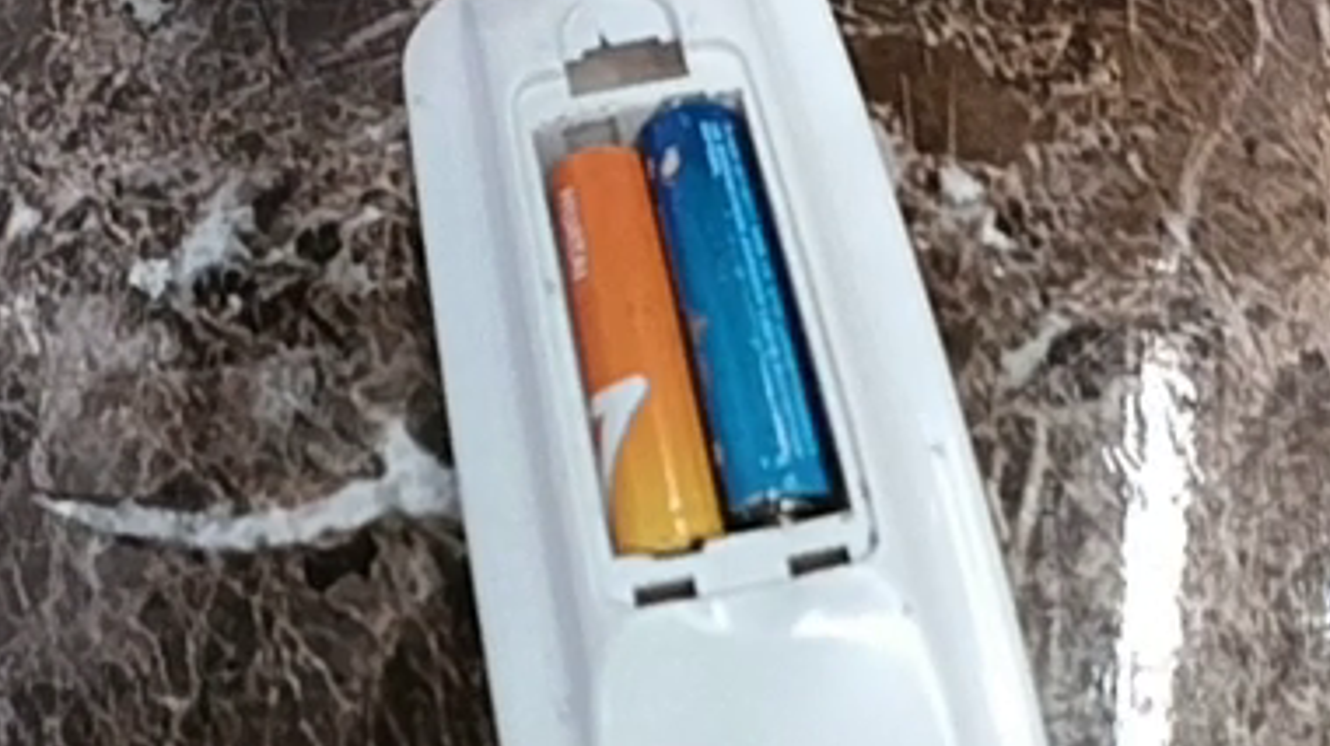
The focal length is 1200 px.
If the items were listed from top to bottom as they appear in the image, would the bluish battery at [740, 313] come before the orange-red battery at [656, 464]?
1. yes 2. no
1.
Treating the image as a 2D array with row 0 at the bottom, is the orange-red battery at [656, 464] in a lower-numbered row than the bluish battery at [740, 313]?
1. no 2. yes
2.
